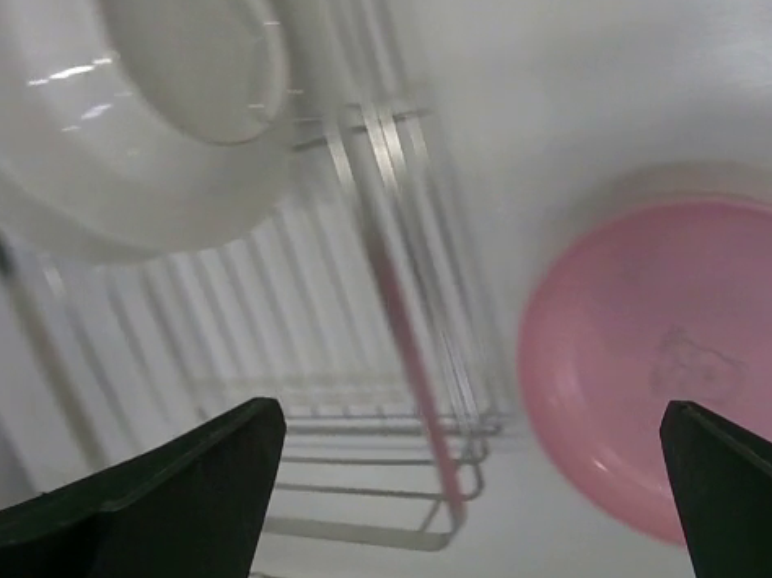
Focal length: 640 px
range to the pink plate at (723,303) from gripper tips (centimeters): 22
the rack at (344,311) left or right of hand: left
